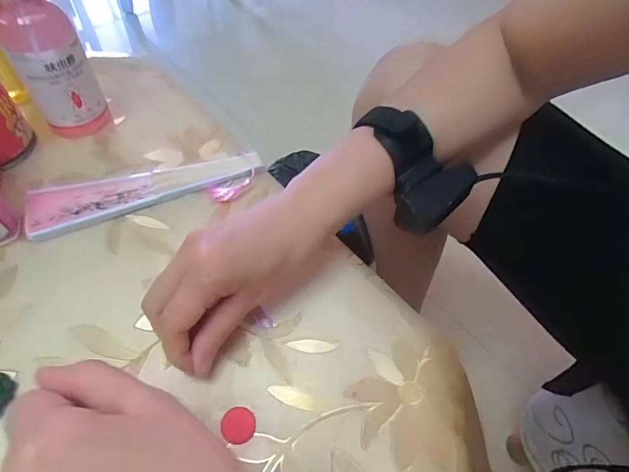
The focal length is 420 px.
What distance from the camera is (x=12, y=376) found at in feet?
0.958

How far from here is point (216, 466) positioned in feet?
0.542

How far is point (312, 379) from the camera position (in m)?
0.299

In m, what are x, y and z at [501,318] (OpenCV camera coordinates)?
(0.362, 0.160, 0.812)

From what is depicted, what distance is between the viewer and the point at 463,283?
823 millimetres

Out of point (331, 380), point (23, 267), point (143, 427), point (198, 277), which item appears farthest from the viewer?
point (23, 267)

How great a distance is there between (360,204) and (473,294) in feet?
1.966

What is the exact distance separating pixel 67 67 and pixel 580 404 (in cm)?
63.1

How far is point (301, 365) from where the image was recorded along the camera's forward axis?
0.304m

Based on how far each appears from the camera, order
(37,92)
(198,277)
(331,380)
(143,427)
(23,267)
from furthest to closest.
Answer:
1. (37,92)
2. (23,267)
3. (331,380)
4. (198,277)
5. (143,427)

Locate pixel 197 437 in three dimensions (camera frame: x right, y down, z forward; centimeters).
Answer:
(-4.7, 8.1, 16.9)

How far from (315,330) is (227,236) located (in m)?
0.106

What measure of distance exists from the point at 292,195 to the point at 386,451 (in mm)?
186

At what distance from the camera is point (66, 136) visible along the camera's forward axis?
0.427 m

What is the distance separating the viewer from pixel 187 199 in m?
0.384

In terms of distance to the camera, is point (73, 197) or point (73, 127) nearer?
point (73, 197)

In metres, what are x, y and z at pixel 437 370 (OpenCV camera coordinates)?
(0.089, 0.097, 0.305)

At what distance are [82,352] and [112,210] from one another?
12.3 cm

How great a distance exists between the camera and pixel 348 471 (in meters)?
0.269

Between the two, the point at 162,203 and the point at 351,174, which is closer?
the point at 351,174

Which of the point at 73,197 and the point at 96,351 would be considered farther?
the point at 73,197

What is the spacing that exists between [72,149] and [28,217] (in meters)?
0.092

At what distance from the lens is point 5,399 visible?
279mm
